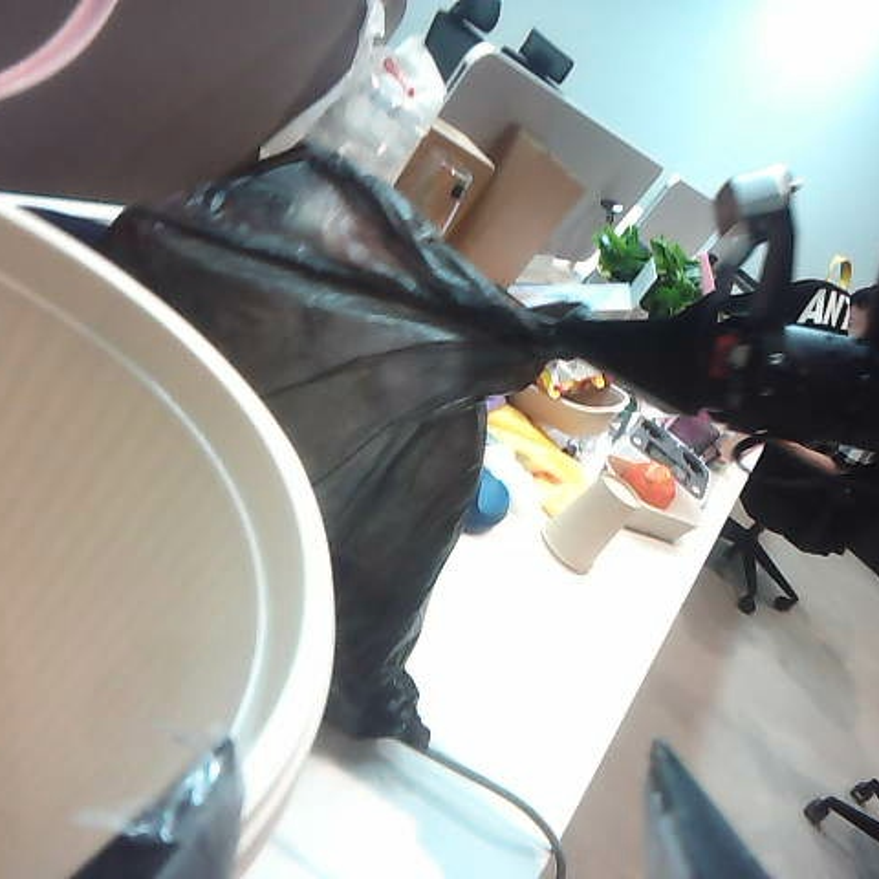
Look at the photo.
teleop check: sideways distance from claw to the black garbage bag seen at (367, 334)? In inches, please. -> left 2.8
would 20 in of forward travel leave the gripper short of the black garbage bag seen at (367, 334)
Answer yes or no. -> no
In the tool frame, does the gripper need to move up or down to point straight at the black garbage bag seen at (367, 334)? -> down
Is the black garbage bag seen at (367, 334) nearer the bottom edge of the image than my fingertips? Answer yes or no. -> no
